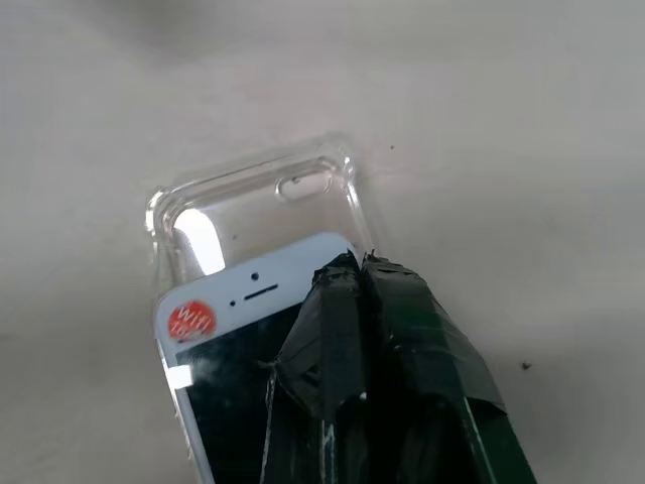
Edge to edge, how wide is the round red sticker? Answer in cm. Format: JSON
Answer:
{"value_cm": 1.1}
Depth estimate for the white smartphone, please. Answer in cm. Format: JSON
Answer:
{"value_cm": 9.4}
